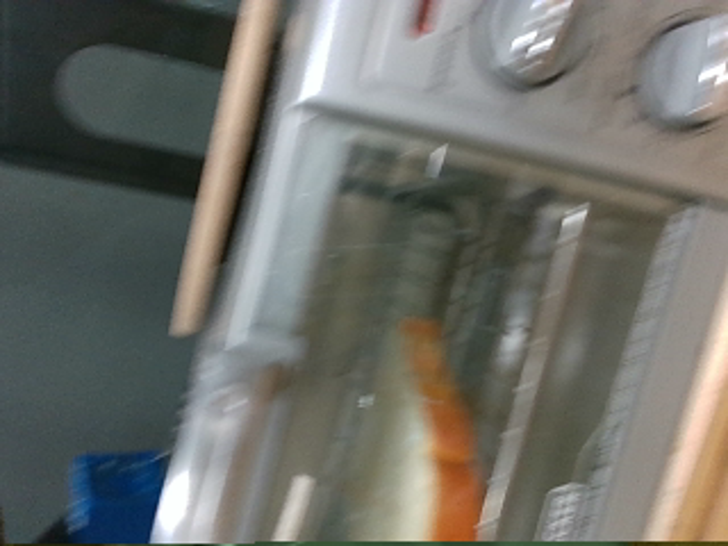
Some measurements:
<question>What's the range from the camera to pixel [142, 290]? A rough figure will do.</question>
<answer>About 58 centimeters.</answer>
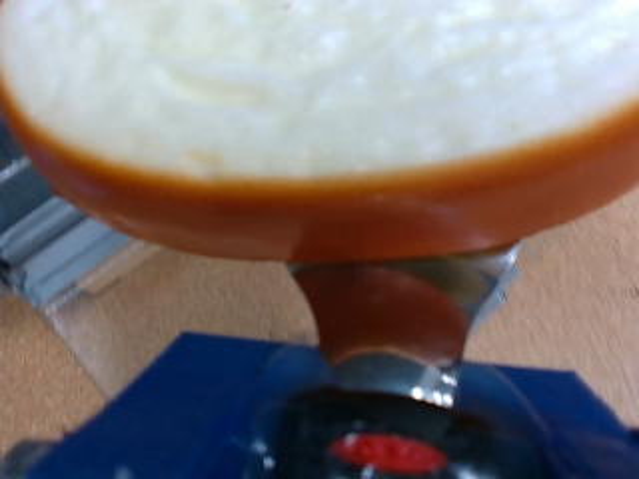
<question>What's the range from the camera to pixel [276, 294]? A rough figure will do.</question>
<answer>About 38 centimeters.</answer>
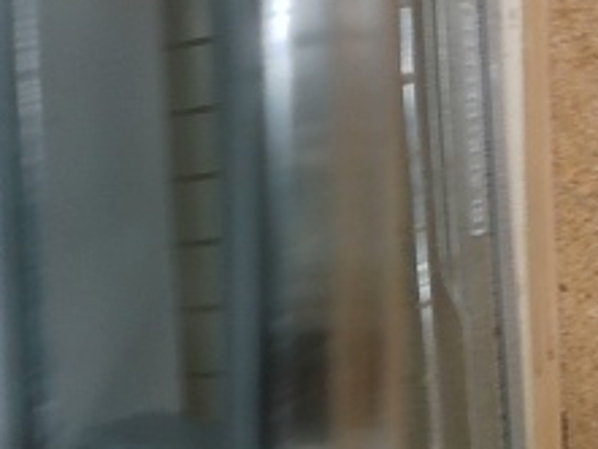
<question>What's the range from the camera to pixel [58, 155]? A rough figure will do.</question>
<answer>About 11 centimeters.</answer>
